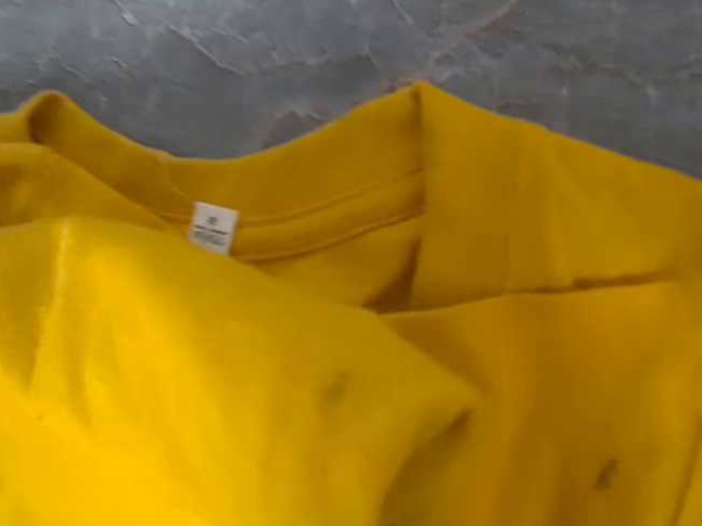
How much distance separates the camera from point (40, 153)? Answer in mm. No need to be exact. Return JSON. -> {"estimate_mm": 204}
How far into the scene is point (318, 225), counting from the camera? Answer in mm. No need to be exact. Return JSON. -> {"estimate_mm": 179}
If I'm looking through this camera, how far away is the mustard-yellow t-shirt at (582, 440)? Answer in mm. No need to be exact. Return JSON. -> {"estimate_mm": 150}
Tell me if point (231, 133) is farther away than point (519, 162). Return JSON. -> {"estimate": true}
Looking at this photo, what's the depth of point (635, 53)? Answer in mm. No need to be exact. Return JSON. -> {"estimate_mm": 160}
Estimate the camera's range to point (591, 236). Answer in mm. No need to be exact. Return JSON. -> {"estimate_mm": 149}
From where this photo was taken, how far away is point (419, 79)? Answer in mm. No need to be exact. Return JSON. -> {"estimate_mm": 181}
